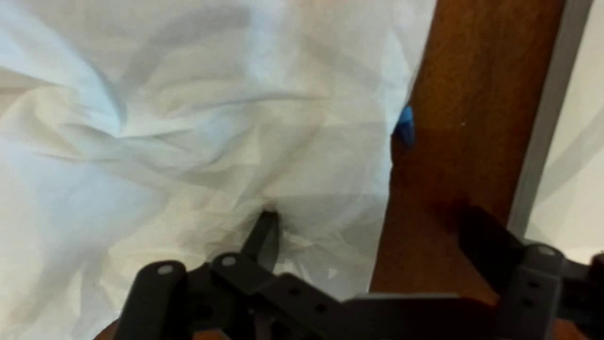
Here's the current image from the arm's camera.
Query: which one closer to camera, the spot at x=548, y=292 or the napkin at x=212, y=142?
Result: The spot at x=548, y=292.
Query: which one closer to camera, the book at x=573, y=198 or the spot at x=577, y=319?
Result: The spot at x=577, y=319.
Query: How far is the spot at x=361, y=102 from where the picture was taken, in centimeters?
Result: Approx. 13 centimeters.
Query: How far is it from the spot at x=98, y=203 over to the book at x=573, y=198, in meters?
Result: Approx. 0.20 meters.
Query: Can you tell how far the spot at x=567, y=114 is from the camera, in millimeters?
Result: Approx. 135 millimeters.
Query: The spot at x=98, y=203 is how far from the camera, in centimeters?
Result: Approx. 14 centimeters.
